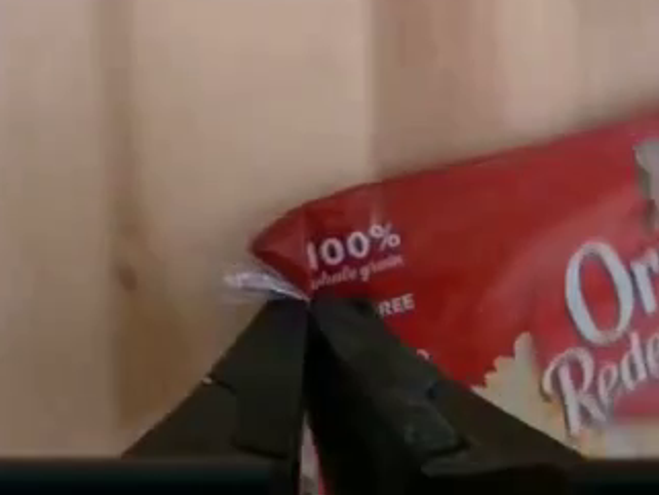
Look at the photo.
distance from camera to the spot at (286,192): 0.117 m
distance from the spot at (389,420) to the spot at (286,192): 0.059 m
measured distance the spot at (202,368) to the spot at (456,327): 0.047 m
